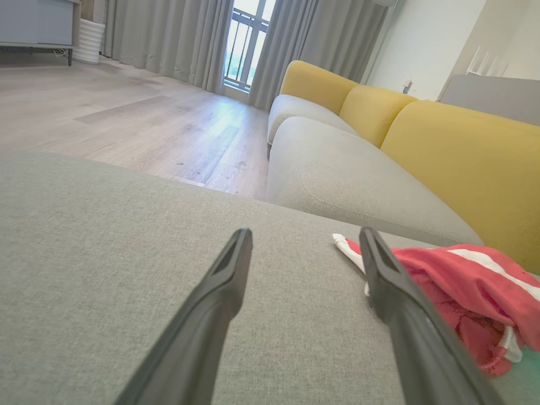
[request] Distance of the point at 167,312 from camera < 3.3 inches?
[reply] Nope.
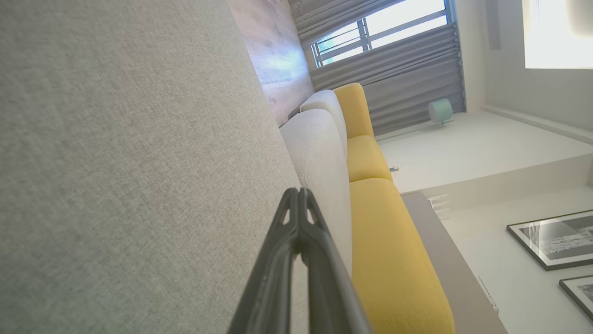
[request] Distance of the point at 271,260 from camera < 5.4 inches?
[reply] Yep.
